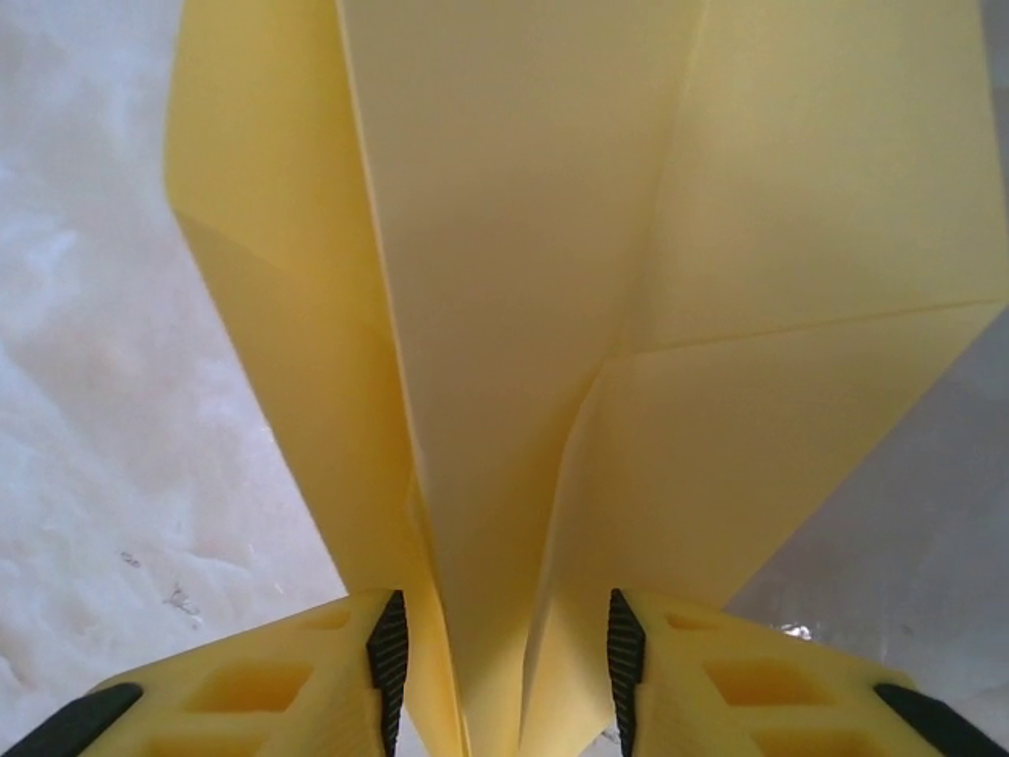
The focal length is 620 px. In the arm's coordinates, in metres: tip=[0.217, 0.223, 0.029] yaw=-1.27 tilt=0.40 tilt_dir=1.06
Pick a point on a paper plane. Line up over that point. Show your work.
Paper plane: at (521, 316)
Where the gripper would land: (537, 564)
Offset right in the image ≈ -0.003 m
Offset up in the image ≈ 0.044 m
Image right, in the arm's axes = (cos(yaw), sin(yaw)) = (cos(-1.27), sin(-1.27)) = (0.296, -0.955)
Image up, in the arm's axes = (-sin(yaw), cos(yaw)) = (0.955, 0.296)
Move = offset right × image right + offset up × image up = -0.003 × (0.296, -0.955) + 0.044 × (0.955, 0.296) = (0.041, 0.016) m
New position = tip + move = (0.217, 0.223) + (0.041, 0.016) = (0.258, 0.239) m
Distance to move = √(0.041² + 0.016²) = 0.044 m
Lined up already (within 0.02 m)? 0.044 ≥ 0.02, so no
